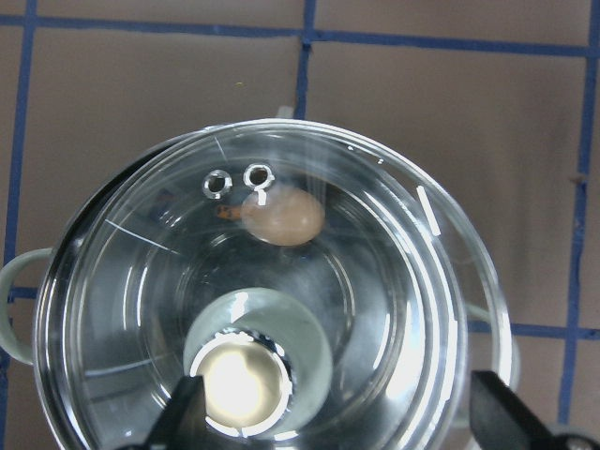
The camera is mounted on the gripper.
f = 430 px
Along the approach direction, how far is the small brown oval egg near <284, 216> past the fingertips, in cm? 14.0 cm from the fingertips.
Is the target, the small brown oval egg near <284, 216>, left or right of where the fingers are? The answer is left.
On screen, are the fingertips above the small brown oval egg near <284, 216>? No.
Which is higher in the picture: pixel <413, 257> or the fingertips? In the picture, pixel <413, 257> appears higher than the fingertips.
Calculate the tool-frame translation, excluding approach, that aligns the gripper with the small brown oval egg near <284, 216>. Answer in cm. Shift 2.4 cm to the left and 5.2 cm up.
